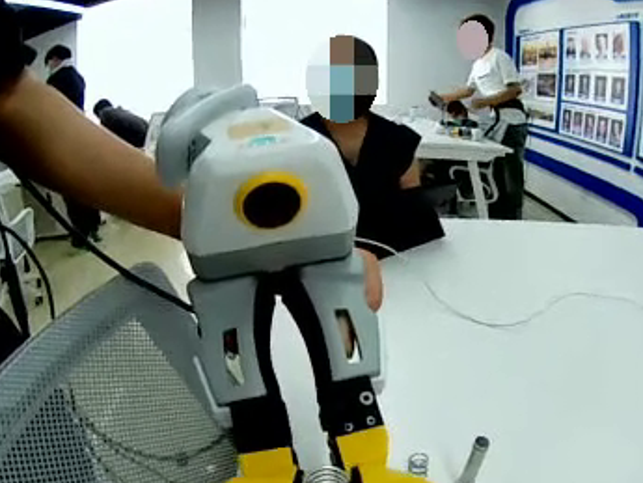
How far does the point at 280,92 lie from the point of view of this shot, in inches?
approximately 172.1 in

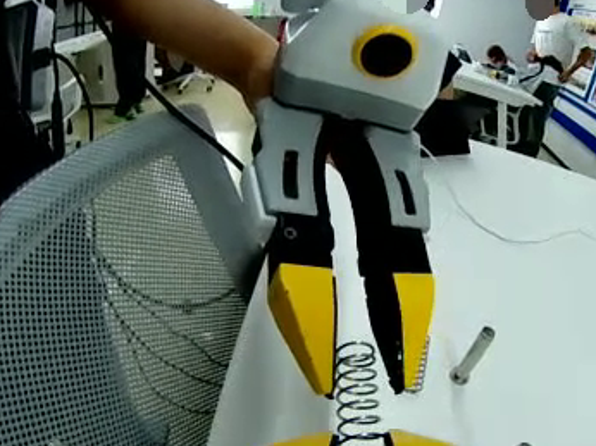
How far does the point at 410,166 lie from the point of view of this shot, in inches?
approximately 6.7 in

